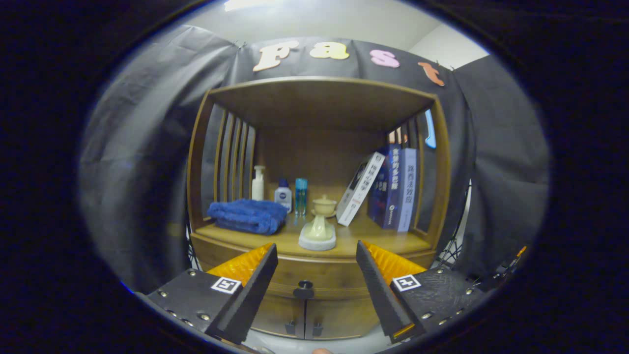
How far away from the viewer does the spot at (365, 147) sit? It's roughly 60.0 cm from the lens.
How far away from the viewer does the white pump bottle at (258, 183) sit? It's roughly 53.8 cm from the lens.
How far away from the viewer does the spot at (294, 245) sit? It's roughly 29.8 cm from the lens.
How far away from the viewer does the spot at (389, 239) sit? It's roughly 33.4 cm from the lens.
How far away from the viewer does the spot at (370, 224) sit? It's roughly 45.4 cm from the lens.
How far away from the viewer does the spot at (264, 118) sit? It's roughly 47.9 cm from the lens.
